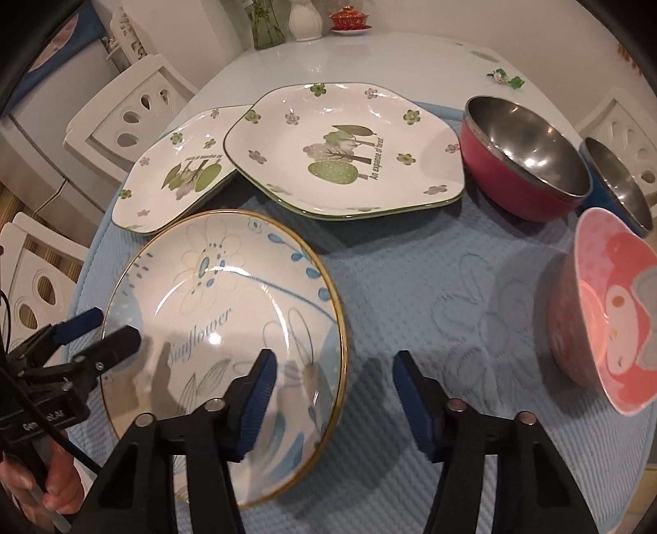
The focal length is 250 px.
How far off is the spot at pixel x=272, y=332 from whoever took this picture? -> around 15.1cm
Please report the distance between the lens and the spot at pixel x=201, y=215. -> around 16.2cm
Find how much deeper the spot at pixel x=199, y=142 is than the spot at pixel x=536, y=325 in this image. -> around 10.9cm
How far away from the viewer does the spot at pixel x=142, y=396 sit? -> around 14.2cm
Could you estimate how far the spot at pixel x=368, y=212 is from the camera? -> around 13.0cm
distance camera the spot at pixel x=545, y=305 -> around 13.4cm
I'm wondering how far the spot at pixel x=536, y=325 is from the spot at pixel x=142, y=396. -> around 29.2cm
